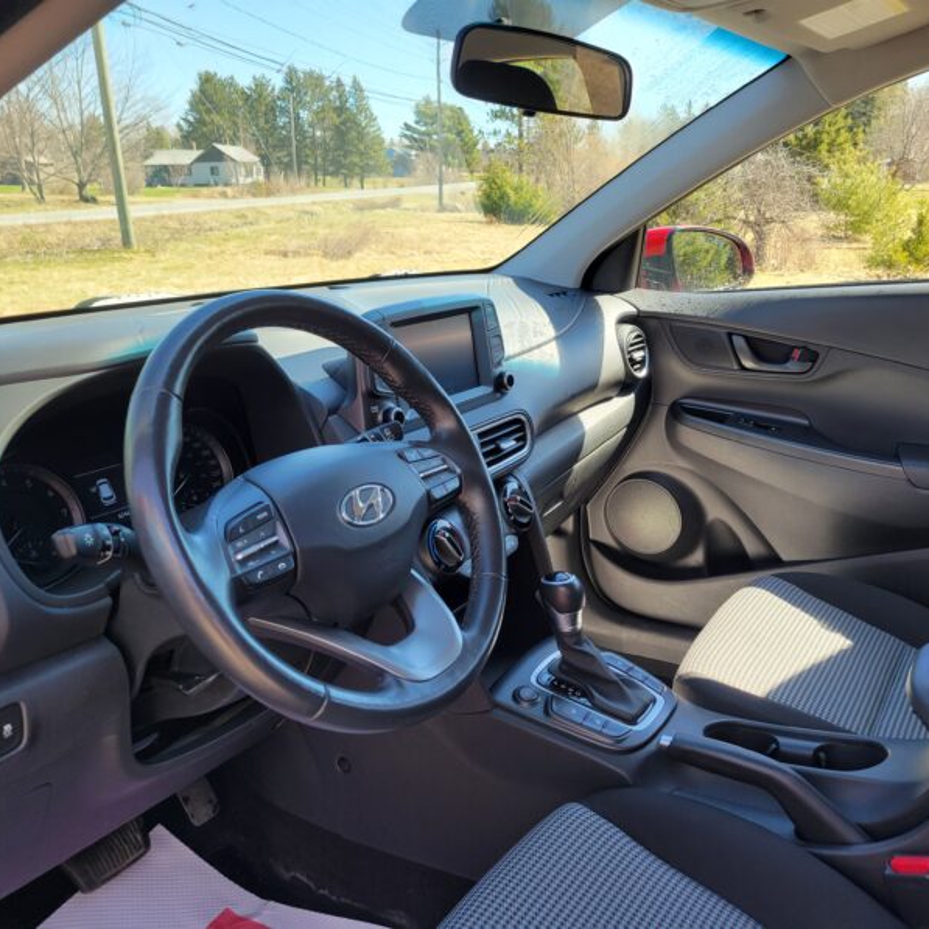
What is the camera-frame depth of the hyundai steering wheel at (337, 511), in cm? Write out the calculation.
Edges: (315, 297), (315, 728)
Actual size across the line of sight ≈ 35.6 cm
Apparent size = 728 − 297 = 431 px
Focal length ≈ 930 px
Depth = focal length × actual size ÷ apparent size = 930 × 35.6 ÷ 431 = 76.8 cm
